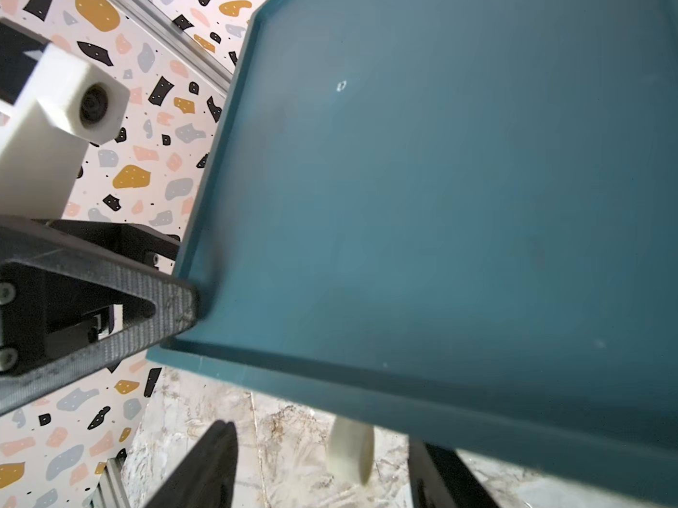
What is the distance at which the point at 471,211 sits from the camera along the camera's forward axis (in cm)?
7.3

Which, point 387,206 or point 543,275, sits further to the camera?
point 387,206

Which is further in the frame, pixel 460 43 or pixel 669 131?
pixel 460 43

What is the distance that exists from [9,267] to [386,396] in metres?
0.129

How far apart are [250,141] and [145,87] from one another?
0.564 meters

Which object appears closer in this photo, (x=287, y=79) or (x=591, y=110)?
(x=591, y=110)

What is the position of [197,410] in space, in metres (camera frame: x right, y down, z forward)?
(-0.213, 0.219, 0.479)

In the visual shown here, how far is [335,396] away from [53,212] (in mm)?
169

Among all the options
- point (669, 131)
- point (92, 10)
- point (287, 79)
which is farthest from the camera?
point (92, 10)

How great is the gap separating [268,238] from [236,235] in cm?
2.2

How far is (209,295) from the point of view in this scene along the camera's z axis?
13.2 cm

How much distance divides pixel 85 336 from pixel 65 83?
0.102 meters

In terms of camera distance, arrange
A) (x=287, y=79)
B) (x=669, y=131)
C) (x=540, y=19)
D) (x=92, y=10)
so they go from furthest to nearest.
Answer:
(x=92, y=10), (x=287, y=79), (x=540, y=19), (x=669, y=131)

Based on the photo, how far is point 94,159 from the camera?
530 mm

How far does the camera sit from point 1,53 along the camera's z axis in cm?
12.5

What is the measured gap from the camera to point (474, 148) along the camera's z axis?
0.079 m

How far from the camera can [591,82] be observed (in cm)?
6.8

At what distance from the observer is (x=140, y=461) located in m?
0.529

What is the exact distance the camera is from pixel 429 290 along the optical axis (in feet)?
0.239

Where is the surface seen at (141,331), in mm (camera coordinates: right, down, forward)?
(-74, 27, 118)

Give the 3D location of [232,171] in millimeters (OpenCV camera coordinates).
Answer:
(-53, -38, 156)

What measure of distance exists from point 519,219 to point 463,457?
0.808ft

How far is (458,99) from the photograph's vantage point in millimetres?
87
